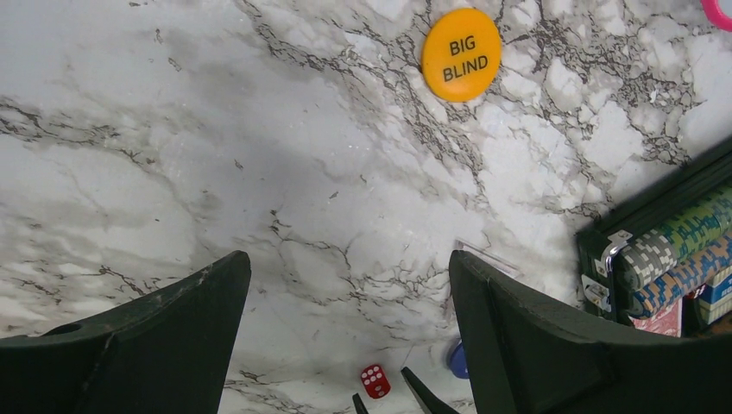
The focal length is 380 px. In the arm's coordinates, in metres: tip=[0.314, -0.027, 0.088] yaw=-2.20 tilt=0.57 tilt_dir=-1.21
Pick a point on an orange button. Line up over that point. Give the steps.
Orange button: at (461, 52)
Where the gripper would land: (311, 194)
Error right in the picture ≈ 0.086 m
Error up in the picture ≈ 0.076 m
Picture right, in the arm's axes = (cos(yaw), sin(yaw)) = (cos(-2.20), sin(-2.20)) = (-0.589, -0.808)
Picture up, in the arm's axes = (-sin(yaw), cos(yaw)) = (0.808, -0.589)
Move = error right * picture right + error up * picture up = 0.086 * (-0.589, -0.808) + 0.076 * (0.808, -0.589) = (0.011, -0.114) m
Goal = tip + move = (0.314, -0.027) + (0.011, -0.114) = (0.325, -0.141) m
Distance to move = sqrt(0.011^2 + (-0.114)^2) = 0.115 m
Lined up to begin with (within 0.02 m)? 0.115 >= 0.02, so no
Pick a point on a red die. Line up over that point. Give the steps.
Red die: at (375, 381)
Where the gripper would land: (311, 194)
Error right in the picture ≈ 0.038 m
Error up in the picture ≈ -0.158 m
Picture right, in the arm's axes = (cos(yaw), sin(yaw)) = (cos(-2.20), sin(-2.20)) = (-0.589, -0.808)
Picture up, in the arm's axes = (-sin(yaw), cos(yaw)) = (0.808, -0.589)
Move = error right * picture right + error up * picture up = 0.038 * (-0.589, -0.808) + (-0.158) * (0.808, -0.589) = (-0.150, 0.062) m
Goal = tip + move = (0.314, -0.027) + (-0.150, 0.062) = (0.164, 0.035) m
Distance to move = sqrt((-0.150)^2 + 0.062^2) = 0.162 m
Lined up to begin with (within 0.02 m)? 0.162 >= 0.02, so no
